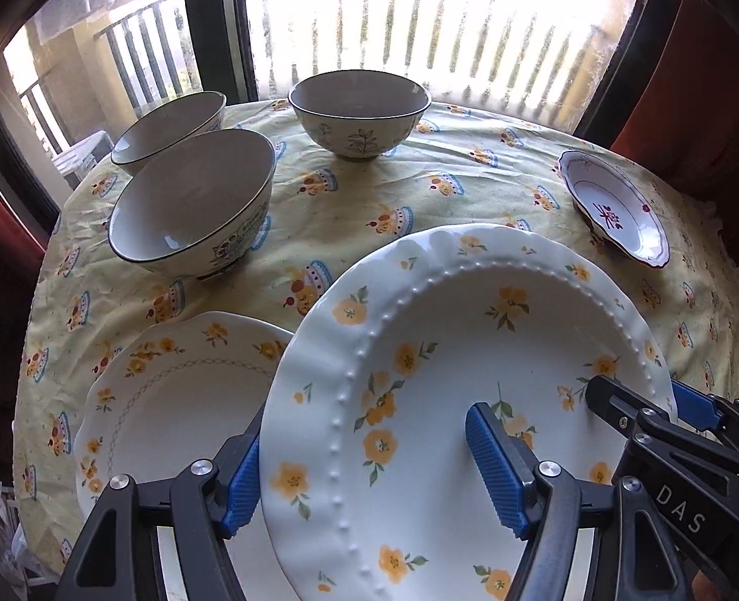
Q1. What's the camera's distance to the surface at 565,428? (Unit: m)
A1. 0.125 m

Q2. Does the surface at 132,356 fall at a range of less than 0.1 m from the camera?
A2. no

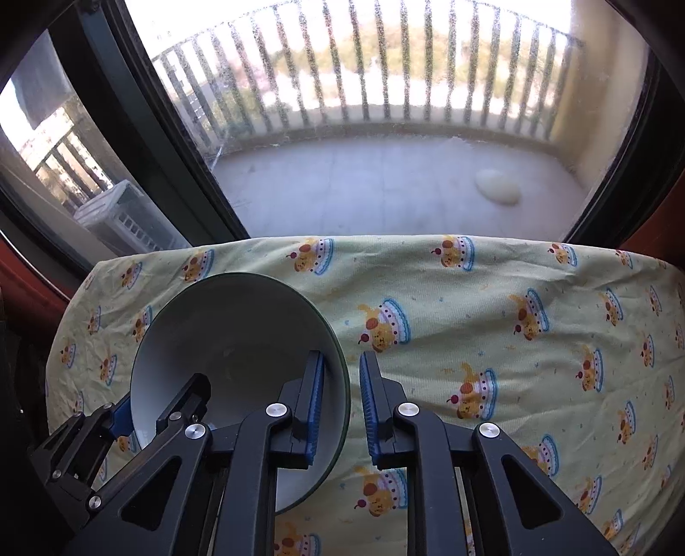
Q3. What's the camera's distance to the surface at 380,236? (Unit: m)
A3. 0.216 m

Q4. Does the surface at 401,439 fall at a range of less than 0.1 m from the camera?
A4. yes

